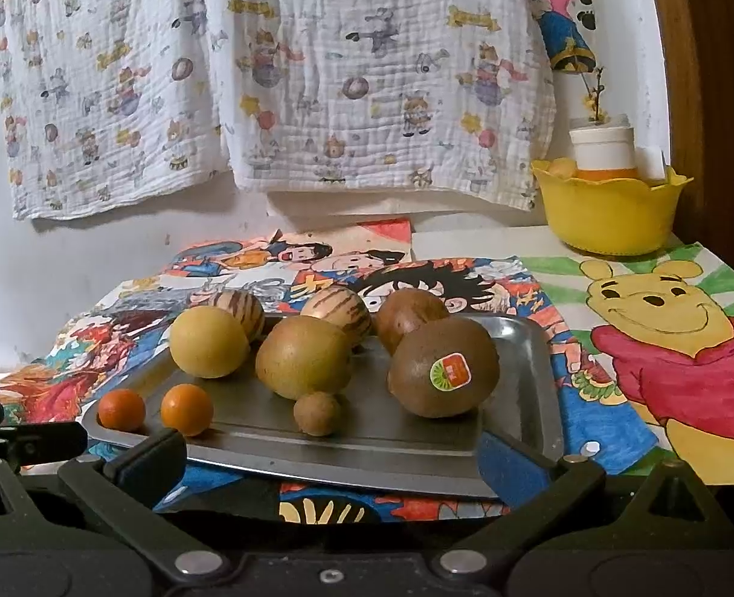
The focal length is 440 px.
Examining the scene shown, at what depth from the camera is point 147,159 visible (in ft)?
2.122

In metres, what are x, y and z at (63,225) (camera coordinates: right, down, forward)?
(-0.584, -0.152, 0.726)

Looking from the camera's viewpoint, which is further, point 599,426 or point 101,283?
point 101,283

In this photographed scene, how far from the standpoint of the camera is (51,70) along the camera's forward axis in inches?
23.25

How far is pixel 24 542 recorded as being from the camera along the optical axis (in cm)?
4.5

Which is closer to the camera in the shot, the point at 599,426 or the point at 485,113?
the point at 599,426

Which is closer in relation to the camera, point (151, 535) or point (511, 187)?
point (151, 535)

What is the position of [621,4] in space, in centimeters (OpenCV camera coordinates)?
(39.0, -44.3, 49.0)

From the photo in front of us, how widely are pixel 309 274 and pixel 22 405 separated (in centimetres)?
35.2

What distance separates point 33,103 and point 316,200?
58.9 cm

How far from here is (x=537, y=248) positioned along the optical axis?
549 millimetres

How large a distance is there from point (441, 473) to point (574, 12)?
642 millimetres

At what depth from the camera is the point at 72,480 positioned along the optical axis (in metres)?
0.068

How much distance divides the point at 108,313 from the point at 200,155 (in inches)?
11.43

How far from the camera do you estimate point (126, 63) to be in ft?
1.945

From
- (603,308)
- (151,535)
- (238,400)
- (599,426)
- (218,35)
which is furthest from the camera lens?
(218,35)

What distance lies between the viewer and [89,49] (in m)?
0.579

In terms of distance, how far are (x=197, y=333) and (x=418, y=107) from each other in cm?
43.7

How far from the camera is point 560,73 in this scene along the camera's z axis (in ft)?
1.795

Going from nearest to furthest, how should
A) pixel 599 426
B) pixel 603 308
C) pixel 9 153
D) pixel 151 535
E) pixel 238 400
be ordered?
pixel 151 535
pixel 599 426
pixel 238 400
pixel 603 308
pixel 9 153

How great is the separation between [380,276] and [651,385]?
315mm

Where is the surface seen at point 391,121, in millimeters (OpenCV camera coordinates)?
(36, -244, 591)

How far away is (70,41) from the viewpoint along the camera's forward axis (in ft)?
1.871
